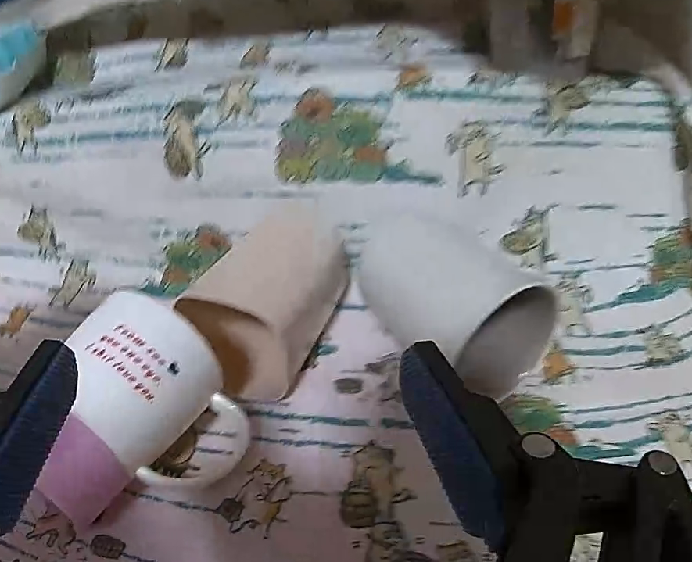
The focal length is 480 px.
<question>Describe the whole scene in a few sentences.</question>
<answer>A white and pink mug, a beige cup and a light grey cup are tipped over on a pale cloth printed with cartoon animals and plants. Two dark gripper fingers reach in from the lower part of the frame. Some blurry objects are partly visible along the top edge.</answer>
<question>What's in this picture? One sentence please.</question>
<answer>A mug and two cups lie on their sides on a cartoon-print cloth, with dark gripper fingers in the foreground.</answer>
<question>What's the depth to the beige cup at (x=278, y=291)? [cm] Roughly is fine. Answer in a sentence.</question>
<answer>It's about 25 cm away.</answer>
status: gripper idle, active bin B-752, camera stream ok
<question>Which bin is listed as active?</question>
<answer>B-752</answer>
